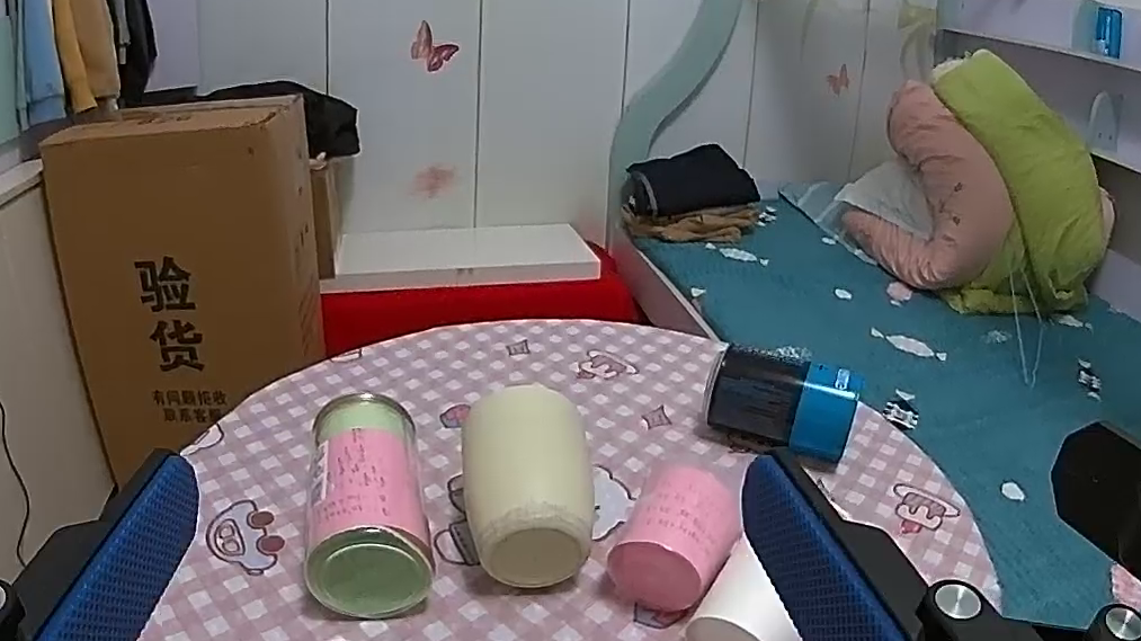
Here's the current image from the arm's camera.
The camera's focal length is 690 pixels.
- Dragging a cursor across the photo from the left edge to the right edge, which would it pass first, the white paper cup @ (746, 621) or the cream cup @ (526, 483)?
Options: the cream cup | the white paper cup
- the cream cup
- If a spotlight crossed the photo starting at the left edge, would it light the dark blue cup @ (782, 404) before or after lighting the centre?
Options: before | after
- after
